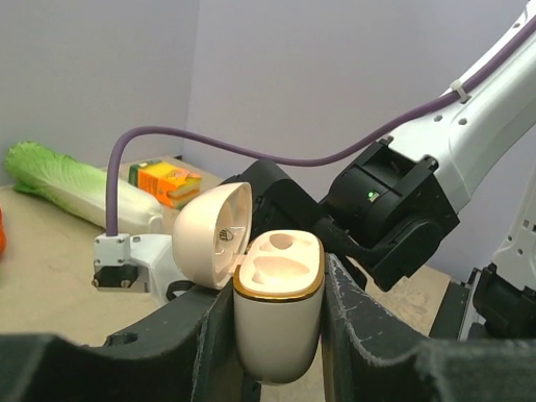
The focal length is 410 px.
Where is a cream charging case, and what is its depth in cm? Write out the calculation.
Location: (276, 272)
Edge pixels: (208, 192), (314, 354)
Size in the image = √((314 − 208)² + (354 − 192)²) = 194 px
Actual size ≈ 5.2 cm
Depth = focal length × actual size / size in the image = 410 × 5.2 / 194 = 11.0 cm
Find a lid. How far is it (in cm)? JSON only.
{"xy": [211, 227], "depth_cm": 10.3}
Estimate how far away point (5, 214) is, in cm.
59.7
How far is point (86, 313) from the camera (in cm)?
45.1
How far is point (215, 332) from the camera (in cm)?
8.1
